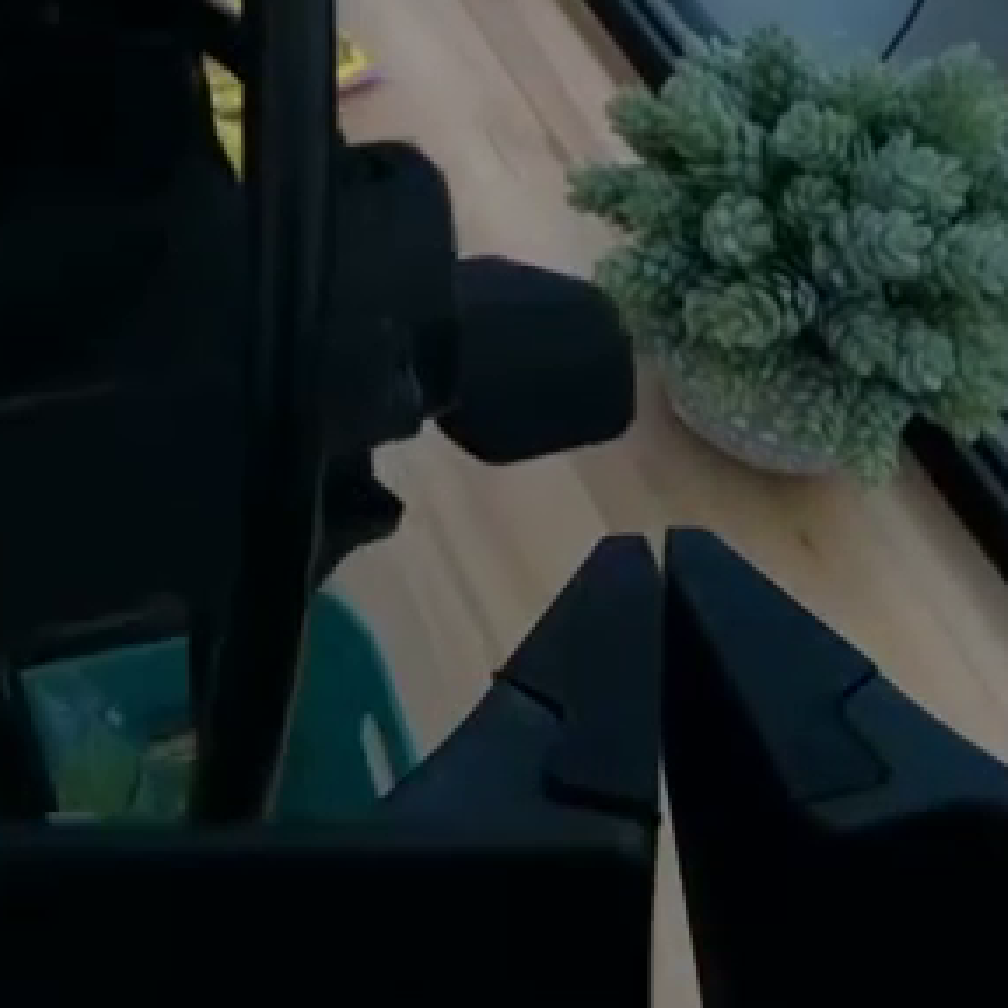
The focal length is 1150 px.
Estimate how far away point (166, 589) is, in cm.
12.9
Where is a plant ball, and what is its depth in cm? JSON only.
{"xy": [841, 239], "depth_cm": 30.6}
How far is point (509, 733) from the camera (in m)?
0.067
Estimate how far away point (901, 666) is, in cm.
36.3
